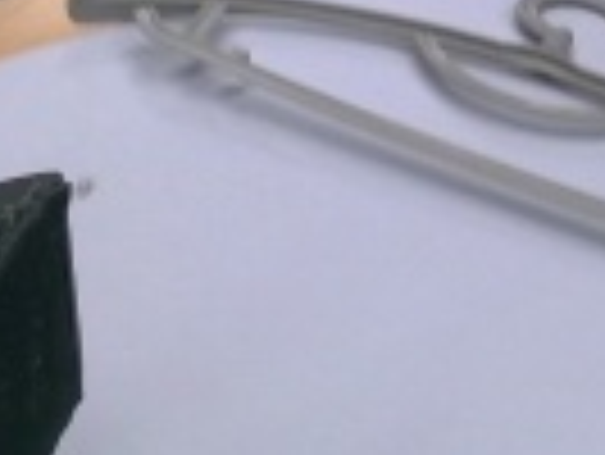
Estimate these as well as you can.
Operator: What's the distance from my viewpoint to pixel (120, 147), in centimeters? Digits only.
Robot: 41.7
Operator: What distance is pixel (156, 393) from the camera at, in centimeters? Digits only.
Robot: 31.9
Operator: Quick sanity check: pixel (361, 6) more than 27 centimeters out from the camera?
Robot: yes
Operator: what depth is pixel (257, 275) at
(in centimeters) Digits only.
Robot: 36.0
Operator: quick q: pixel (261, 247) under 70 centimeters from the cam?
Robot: yes
